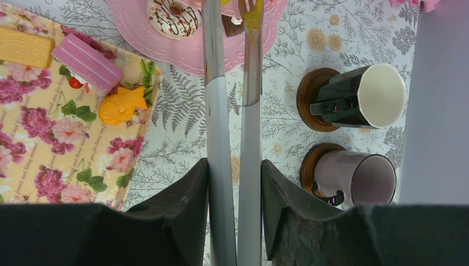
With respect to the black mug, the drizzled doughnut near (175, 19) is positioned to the left in the frame.
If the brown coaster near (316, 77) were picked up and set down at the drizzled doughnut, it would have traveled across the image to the left.
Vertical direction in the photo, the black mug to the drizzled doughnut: up.
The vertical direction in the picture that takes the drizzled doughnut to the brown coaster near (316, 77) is down.
